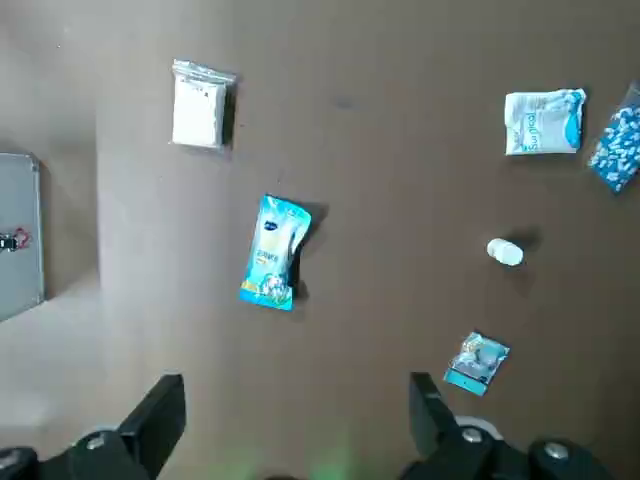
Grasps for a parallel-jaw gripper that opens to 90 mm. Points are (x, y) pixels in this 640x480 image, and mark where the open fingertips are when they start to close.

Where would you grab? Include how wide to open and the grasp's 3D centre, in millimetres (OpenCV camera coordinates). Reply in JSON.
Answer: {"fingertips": [[494, 265], [511, 236]], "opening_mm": 51, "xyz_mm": [278, 14, 590]}

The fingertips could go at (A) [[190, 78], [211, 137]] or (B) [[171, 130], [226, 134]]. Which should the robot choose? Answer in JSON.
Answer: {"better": "B", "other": "too_narrow"}

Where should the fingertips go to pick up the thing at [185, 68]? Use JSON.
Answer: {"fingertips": [[172, 103], [230, 110]]}

